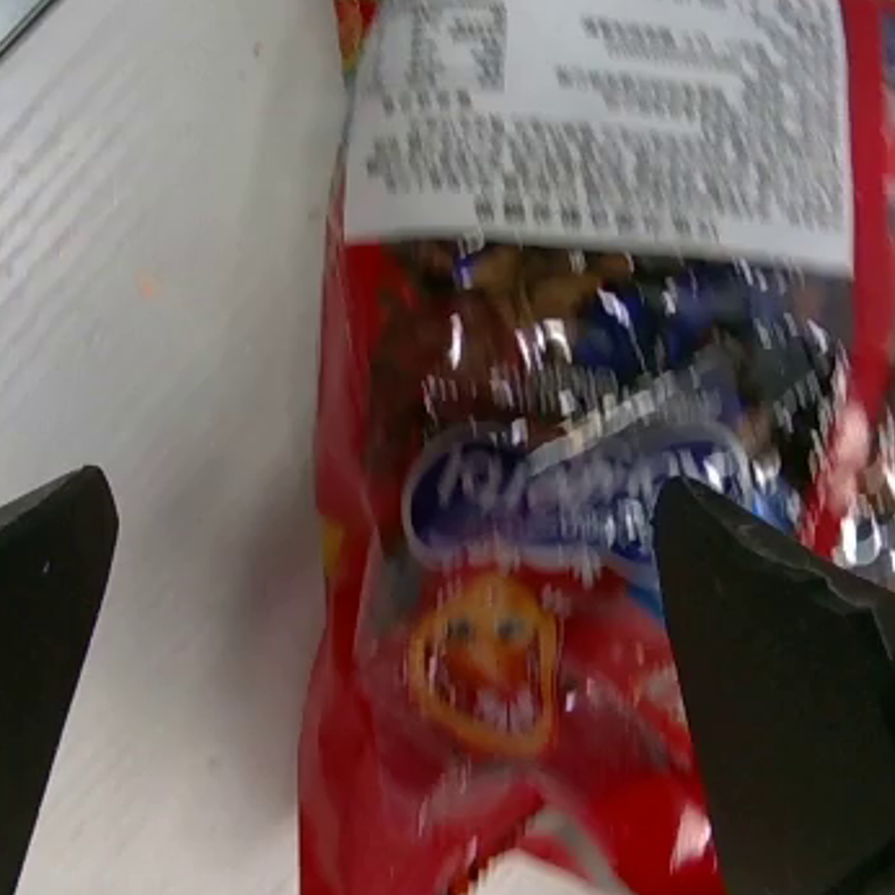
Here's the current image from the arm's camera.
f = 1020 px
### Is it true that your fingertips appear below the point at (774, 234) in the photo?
yes

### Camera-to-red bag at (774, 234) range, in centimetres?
18.7 cm

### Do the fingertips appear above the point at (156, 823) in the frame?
yes

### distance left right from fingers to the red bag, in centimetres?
7.1 cm to the right

